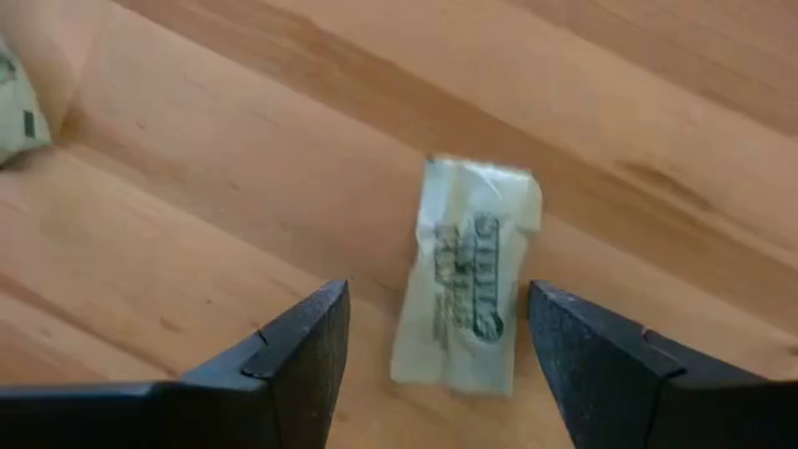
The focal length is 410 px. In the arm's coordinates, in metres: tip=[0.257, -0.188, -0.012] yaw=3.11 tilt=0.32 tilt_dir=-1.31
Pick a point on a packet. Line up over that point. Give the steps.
Packet: pixel (480, 197)
Where the gripper would land: (445, 292)
Gap right in the picture ≈ 0.008 m
Gap up in the picture ≈ 0.026 m
Picture right, in the arm's axes = (cos(yaw), sin(yaw)) = (cos(3.11), sin(3.11)) = (-1.000, 0.032)
Picture up, in the arm's axes = (-sin(yaw), cos(yaw)) = (-0.032, -1.000)
Move = gap right * picture right + gap up * picture up = 0.008 * (-1.000, 0.032) + 0.026 * (-0.032, -1.000) = (-0.009, -0.026) m
New position = tip + move = (0.257, -0.188) + (-0.009, -0.026) = (0.248, -0.214) m
Length of the move = sqrt((-0.009)^2 + (-0.026)^2) = 0.028 m
Lined up to begin with (within 0.02 m)? 0.028 >= 0.02, so no
